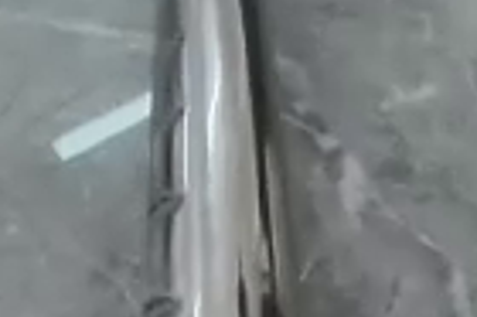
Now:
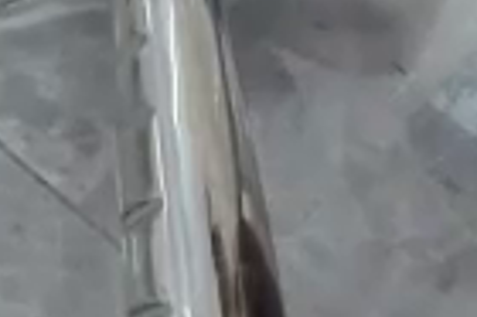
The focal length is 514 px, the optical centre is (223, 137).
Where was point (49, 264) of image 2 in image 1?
out of view
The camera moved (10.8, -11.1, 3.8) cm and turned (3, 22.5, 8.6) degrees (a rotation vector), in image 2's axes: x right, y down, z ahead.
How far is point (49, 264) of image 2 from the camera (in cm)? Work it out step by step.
Same point in image 1: out of view, so can't triangulate
Depth ~ 19.7 cm
